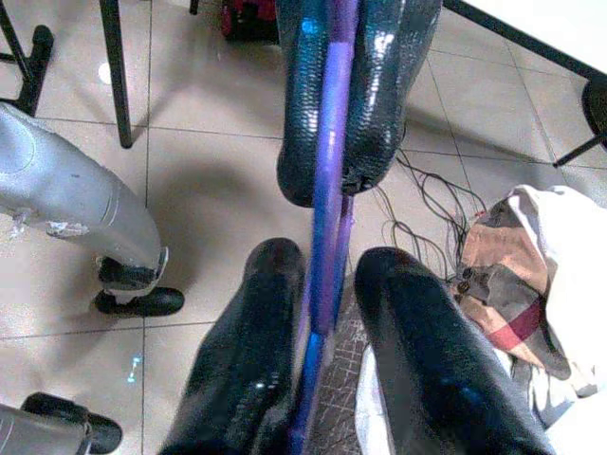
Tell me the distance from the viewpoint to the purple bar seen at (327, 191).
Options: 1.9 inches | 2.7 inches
2.7 inches
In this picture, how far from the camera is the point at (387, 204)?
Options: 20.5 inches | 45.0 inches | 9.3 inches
45.0 inches
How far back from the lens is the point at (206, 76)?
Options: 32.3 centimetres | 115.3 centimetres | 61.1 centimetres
115.3 centimetres
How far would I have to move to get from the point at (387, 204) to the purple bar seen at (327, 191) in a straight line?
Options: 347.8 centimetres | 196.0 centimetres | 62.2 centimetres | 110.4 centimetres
110.4 centimetres
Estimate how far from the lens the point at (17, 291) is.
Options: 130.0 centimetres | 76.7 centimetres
76.7 centimetres
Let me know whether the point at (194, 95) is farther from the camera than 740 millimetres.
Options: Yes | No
Yes
